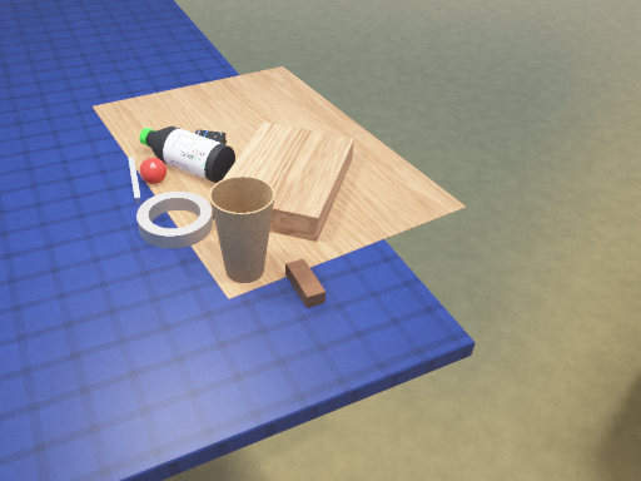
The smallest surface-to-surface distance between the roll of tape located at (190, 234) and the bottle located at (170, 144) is 4.9 centimeters.
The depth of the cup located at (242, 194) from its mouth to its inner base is 12.3 centimeters.
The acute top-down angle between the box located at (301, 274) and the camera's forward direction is 28 deg.
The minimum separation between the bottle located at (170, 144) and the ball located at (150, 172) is 1.1 centimeters.
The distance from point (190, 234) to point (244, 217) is 16.3 centimeters.
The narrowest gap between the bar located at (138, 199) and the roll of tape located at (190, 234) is 2.5 centimeters.
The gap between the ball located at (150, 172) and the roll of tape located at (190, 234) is 4.9 centimeters.
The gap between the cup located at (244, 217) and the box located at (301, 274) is 2.8 centimeters.
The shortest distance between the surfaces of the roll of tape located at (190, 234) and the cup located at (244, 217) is 6.2 centimeters.
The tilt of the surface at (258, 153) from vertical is 90 deg.
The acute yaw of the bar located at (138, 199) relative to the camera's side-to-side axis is 72 deg.
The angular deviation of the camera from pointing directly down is 50 deg.
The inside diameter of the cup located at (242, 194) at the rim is 7.8 centimeters.
